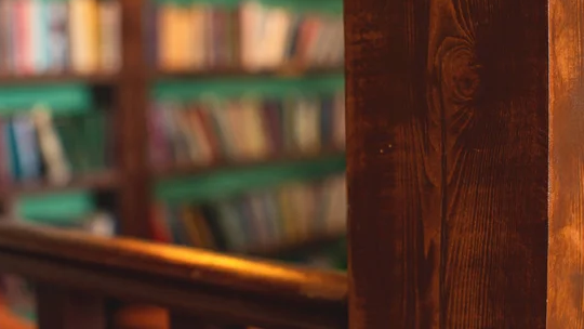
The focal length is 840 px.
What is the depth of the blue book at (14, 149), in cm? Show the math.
Opposite edges: (7, 120), (16, 180)
Real size ≈ 19.1 cm
Apparent size = √((16 − 7)² + (180 − 120)²) = 61 px
Depth = focal length × real size ÷ apparent size = 840 × 19.1 ÷ 61 = 263.0 cm
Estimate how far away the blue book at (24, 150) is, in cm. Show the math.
Opposite edges: (22, 113), (30, 179)
Real size ≈ 21.4 cm
Apparent size = √((30 − 22)² + (179 − 113)²) = 66 px
Depth = focal length × real size ÷ apparent size = 840 × 21.4 ÷ 66 = 272.4 cm
